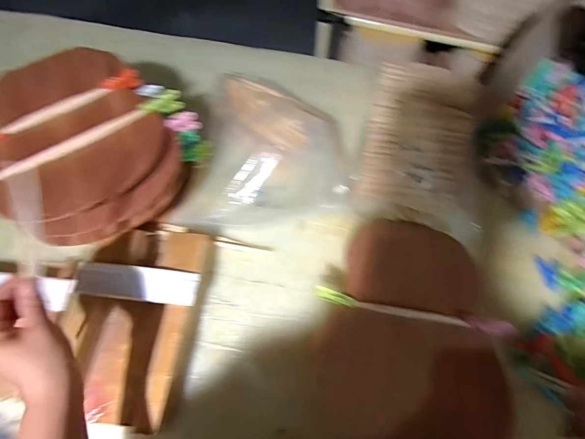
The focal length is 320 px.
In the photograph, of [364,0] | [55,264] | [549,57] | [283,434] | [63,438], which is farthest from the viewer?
[364,0]

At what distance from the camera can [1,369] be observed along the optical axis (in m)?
0.294

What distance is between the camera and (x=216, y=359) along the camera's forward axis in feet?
1.562

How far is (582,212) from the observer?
22.67 inches

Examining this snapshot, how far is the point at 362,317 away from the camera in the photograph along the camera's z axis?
1.424 feet

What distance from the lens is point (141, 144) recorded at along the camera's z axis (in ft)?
1.477

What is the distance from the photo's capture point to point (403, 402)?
0.390 meters

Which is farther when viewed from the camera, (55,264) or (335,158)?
(335,158)

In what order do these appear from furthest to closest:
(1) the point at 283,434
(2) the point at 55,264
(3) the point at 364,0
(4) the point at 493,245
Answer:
1. (3) the point at 364,0
2. (4) the point at 493,245
3. (2) the point at 55,264
4. (1) the point at 283,434

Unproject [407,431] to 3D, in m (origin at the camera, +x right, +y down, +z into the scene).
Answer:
(0.137, 0.253, 0.377)

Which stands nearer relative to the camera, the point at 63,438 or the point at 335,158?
the point at 63,438

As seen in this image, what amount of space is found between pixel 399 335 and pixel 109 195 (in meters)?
0.431

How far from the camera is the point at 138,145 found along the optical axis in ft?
1.474

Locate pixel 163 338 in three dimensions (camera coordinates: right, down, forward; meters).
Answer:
(-0.176, 0.162, 0.432)

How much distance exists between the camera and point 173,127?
48.7cm

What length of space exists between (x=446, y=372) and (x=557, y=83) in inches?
23.22

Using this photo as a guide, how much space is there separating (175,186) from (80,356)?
270 millimetres

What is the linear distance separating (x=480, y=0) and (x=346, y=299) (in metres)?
0.782

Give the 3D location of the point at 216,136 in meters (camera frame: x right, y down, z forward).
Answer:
(-0.152, -0.166, 0.633)

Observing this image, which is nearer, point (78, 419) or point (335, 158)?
point (78, 419)

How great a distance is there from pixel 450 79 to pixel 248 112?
38.9cm

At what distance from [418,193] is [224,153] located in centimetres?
37.5

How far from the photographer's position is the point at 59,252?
1.627ft
